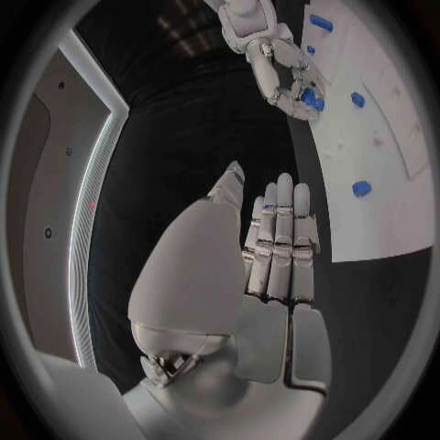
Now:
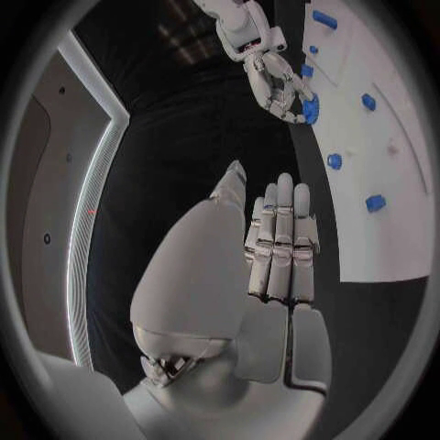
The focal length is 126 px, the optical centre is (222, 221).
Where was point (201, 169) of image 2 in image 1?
[201, 161]
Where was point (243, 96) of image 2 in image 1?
[243, 90]
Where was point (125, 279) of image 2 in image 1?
[126, 270]
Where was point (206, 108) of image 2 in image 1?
[206, 101]
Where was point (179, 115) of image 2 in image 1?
[179, 107]
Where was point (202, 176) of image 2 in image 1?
[202, 168]
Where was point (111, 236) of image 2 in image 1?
[112, 228]
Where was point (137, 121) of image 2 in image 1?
[137, 113]
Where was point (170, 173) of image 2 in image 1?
[171, 165]
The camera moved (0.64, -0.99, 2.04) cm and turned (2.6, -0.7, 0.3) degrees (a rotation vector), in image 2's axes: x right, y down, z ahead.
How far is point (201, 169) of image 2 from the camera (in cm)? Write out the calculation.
In image 1: (201, 161)
Lens distortion: too large to triangulate
Estimated depth ~ 71.5 cm
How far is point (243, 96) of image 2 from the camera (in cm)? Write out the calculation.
In image 1: (243, 90)
Lens distortion: too large to triangulate
Estimated depth ~ 76.3 cm
